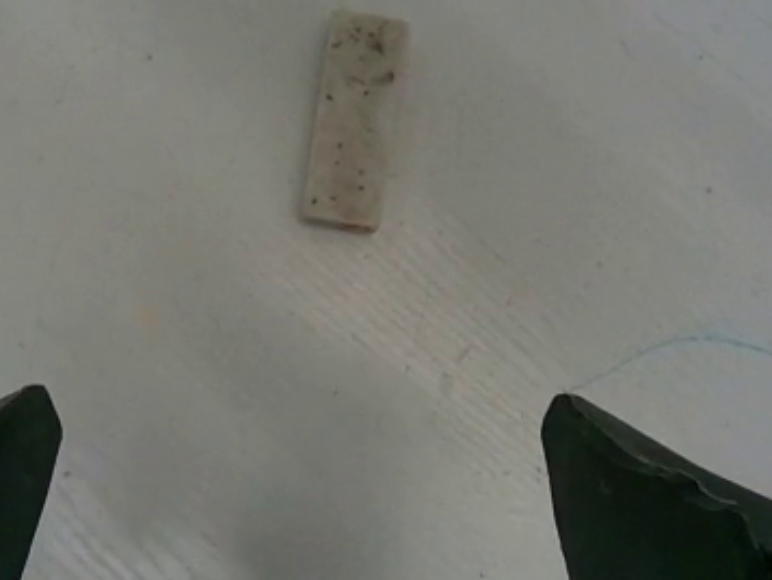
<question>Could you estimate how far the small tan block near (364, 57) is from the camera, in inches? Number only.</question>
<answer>8.5</answer>
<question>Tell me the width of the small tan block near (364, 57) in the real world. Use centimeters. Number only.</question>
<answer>1.7</answer>
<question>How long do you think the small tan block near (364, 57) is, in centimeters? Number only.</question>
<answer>5.5</answer>
